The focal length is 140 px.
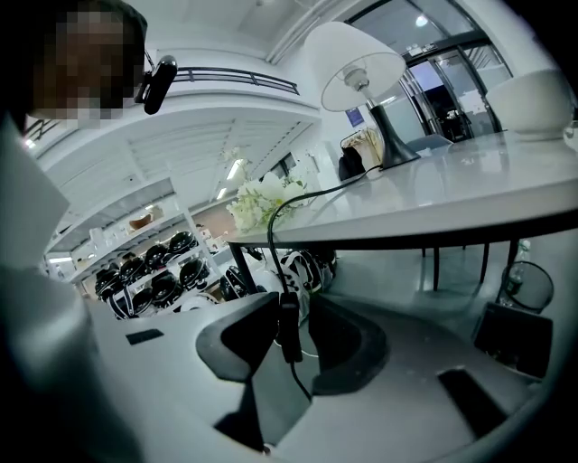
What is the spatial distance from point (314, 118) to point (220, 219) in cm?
519.0

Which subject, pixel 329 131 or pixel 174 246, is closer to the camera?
pixel 174 246

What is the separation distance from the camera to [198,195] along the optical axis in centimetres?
460.4

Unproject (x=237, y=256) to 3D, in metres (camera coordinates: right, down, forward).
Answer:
(-0.249, 0.131, 0.585)

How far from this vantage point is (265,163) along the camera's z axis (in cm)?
482.2

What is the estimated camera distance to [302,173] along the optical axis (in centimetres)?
353.1

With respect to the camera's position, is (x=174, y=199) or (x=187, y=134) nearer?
(x=174, y=199)

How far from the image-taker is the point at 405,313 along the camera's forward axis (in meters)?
0.526

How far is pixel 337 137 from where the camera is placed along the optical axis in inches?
110.37

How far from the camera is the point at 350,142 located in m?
2.490

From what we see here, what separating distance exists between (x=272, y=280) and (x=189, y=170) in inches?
147.25

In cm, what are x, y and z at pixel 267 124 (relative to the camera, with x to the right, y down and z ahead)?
(-60.0, -241.3, 274.3)

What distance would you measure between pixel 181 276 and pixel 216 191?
4.779 m

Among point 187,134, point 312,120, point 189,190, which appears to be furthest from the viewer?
point 189,190

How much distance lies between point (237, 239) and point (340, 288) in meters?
0.974

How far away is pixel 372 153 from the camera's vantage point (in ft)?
7.880

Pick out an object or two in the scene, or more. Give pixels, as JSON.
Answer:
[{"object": "inline switch", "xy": [287, 342]}, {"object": "lamp", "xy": [353, 64]}]

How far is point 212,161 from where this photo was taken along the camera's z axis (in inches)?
122.61
